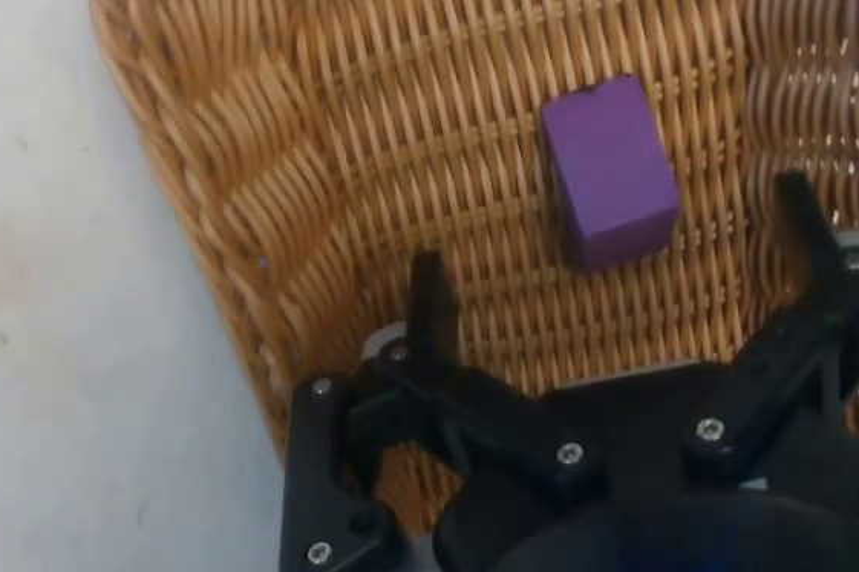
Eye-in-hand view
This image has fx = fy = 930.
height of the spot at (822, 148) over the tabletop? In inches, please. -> 1.2
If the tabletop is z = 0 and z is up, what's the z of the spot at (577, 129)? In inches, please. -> 0.8
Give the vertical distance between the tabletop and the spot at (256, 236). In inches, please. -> 2.0
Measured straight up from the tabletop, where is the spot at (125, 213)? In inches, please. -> 0.0
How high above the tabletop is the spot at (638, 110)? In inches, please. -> 0.8
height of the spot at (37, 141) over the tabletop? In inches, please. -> 0.0
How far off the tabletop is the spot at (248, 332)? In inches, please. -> 2.3
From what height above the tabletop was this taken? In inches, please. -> 11.5
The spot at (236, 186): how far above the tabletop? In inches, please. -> 1.9
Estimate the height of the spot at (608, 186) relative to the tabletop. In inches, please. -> 1.3
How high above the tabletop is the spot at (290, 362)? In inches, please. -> 2.2
